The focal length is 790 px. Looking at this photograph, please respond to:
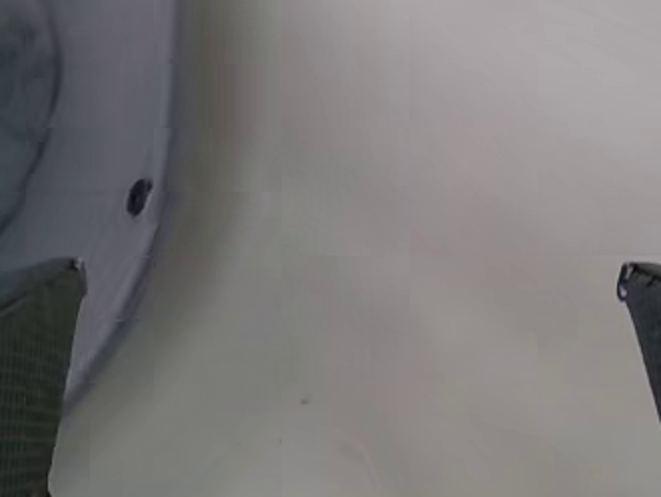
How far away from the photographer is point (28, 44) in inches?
8.67

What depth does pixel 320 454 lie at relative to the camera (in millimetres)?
184

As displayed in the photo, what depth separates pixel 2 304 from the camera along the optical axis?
0.244ft

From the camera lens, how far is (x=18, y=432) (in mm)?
76

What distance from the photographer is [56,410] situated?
0.293ft

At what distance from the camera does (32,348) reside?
3.16 inches

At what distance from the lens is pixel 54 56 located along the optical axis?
0.232 metres
